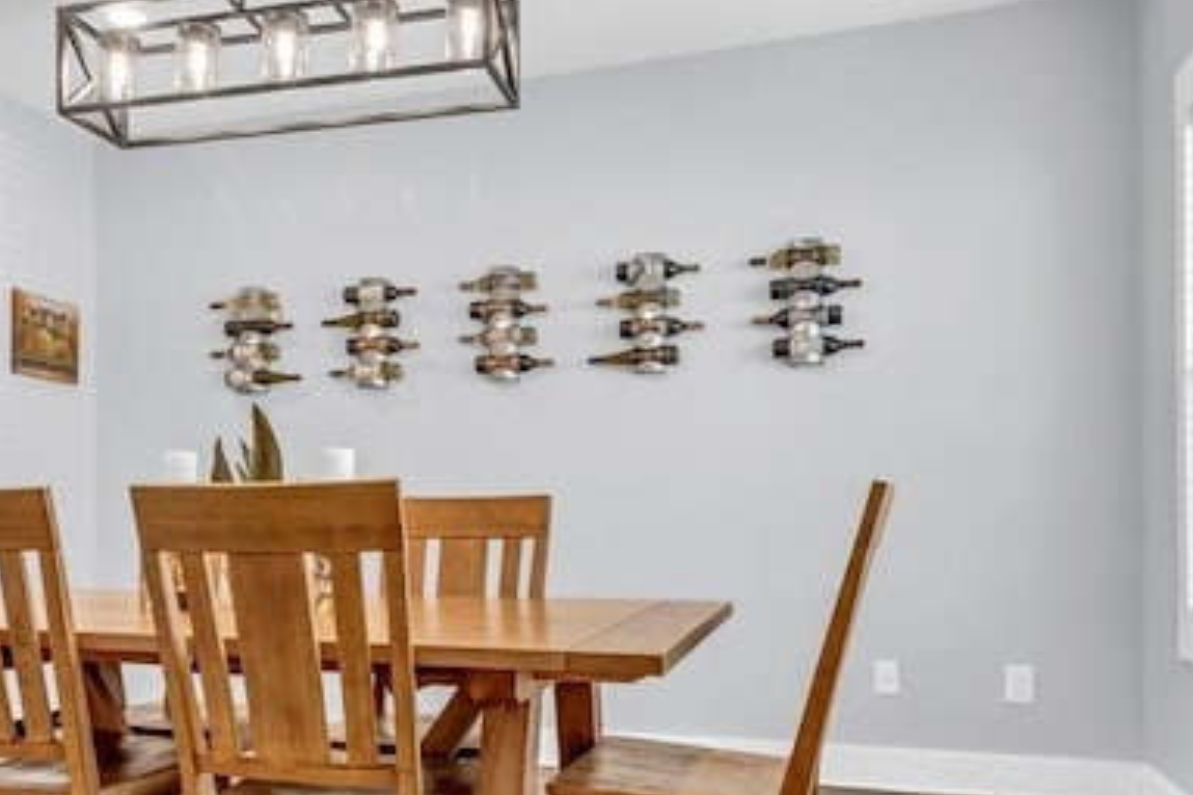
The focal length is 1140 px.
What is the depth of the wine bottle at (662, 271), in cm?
409.4
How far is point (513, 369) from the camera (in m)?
4.281
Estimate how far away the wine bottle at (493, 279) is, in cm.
428.1
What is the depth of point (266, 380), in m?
4.648
